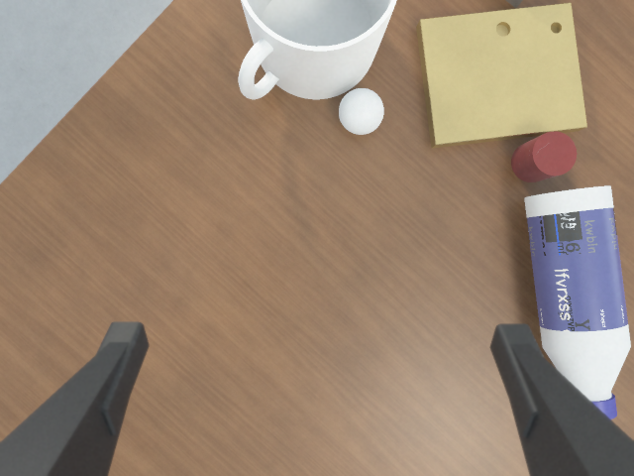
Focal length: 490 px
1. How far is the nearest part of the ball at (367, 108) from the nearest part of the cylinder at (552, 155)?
approximately 10.8 centimetres
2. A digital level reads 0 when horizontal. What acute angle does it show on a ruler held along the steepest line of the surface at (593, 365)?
approximately 32°
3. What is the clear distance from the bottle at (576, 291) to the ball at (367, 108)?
approximately 12.0 centimetres
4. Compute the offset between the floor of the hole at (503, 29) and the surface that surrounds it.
approximately 0.5 centimetres
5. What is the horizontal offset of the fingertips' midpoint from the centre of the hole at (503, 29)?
approximately 24.0 centimetres
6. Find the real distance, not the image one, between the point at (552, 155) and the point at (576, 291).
approximately 9.7 centimetres
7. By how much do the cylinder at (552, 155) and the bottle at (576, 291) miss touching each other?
approximately 1.2 centimetres
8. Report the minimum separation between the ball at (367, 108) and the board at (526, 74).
approximately 3.7 centimetres
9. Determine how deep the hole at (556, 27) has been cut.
approximately 0.6 centimetres
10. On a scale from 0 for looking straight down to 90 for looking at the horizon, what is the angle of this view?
approximately 2°
